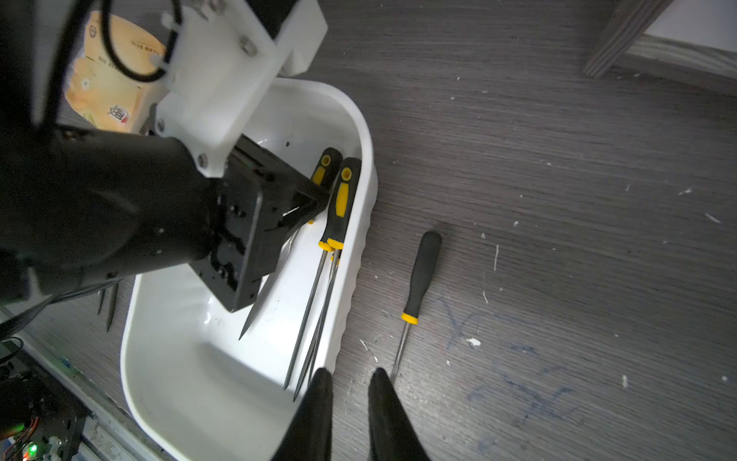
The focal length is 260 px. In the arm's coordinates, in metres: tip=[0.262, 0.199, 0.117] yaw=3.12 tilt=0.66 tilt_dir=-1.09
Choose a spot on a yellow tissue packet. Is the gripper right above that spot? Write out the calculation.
Yellow tissue packet: pixel (108, 98)
Going straight down, the gripper lands at: (404, 321)
Offset right in the image ≈ -0.279 m
Offset up in the image ≈ 0.188 m
Image right, in the arm's axes = (cos(yaw), sin(yaw)) = (cos(3.12), sin(3.12)) = (-1.000, 0.022)
Image up, in the arm's axes = (-sin(yaw), cos(yaw)) = (-0.022, -1.000)
Move = offset right × image right + offset up × image up = -0.279 × (-1.000, 0.022) + 0.188 × (-0.022, -1.000) = (0.275, -0.194) m
Goal = tip + move = (0.262, 0.199) + (0.275, -0.194) = (0.537, 0.005) m
Distance to move = √(0.275² + (-0.194)²) = 0.337 m
Lined up (within 0.02 m)? 0.337 ≥ 0.02, so no
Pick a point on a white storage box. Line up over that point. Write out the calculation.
White storage box: pixel (208, 400)
Going straight down, the gripper lands at: (404, 321)
Offset right in the image ≈ -0.160 m
Offset up in the image ≈ -0.068 m
Image right, in the arm's axes = (cos(yaw), sin(yaw)) = (cos(3.12), sin(3.12)) = (-1.000, 0.022)
Image up, in the arm's axes = (-sin(yaw), cos(yaw)) = (-0.022, -1.000)
Move = offset right × image right + offset up × image up = -0.160 × (-1.000, 0.022) + (-0.068) × (-0.022, -1.000) = (0.161, 0.064) m
Goal = tip + move = (0.262, 0.199) + (0.161, 0.064) = (0.423, 0.263) m
Distance to move = √(0.161² + 0.064²) = 0.173 m
Already lined up (within 0.02 m)? 0.173 ≥ 0.02, so no
